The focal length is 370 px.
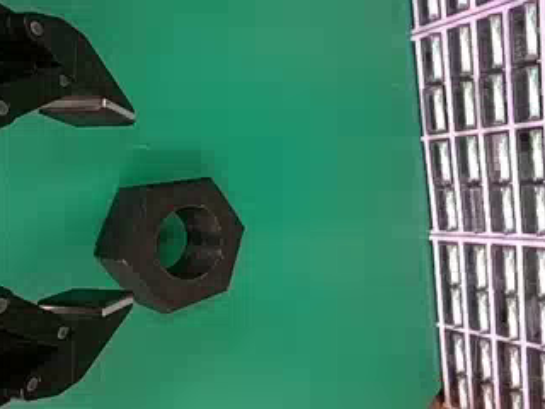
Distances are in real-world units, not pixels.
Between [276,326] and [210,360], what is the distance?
0.079m

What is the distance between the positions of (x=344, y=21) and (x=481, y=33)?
0.210 meters

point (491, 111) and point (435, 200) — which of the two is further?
point (435, 200)

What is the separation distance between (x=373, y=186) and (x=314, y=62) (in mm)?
183

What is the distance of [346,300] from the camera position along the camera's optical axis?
45.1cm

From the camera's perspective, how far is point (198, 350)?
30.7cm

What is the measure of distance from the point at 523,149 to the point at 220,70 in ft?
1.427

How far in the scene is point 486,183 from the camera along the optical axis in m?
0.539

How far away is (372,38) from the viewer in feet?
1.654

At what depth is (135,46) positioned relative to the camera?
27.9 cm

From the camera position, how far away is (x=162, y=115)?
294mm

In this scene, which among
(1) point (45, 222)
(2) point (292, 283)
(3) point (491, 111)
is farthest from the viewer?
(3) point (491, 111)

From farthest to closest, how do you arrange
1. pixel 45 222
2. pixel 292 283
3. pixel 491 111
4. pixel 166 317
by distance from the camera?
pixel 491 111, pixel 292 283, pixel 166 317, pixel 45 222

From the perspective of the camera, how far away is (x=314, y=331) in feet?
1.335

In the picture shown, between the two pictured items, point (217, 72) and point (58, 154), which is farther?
point (217, 72)

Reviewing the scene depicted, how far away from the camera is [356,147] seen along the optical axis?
47.2 cm

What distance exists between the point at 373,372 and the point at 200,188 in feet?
1.253

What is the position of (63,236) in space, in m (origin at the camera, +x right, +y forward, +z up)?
(-0.136, 0.246, -0.021)

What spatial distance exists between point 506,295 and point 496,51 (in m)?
0.358

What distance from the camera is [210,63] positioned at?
1.061 feet

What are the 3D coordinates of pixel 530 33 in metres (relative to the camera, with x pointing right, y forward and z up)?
(0.337, 0.460, 0.224)

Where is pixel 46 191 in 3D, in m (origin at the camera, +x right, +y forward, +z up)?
(-0.143, 0.240, 0.008)

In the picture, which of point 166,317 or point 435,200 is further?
point 435,200
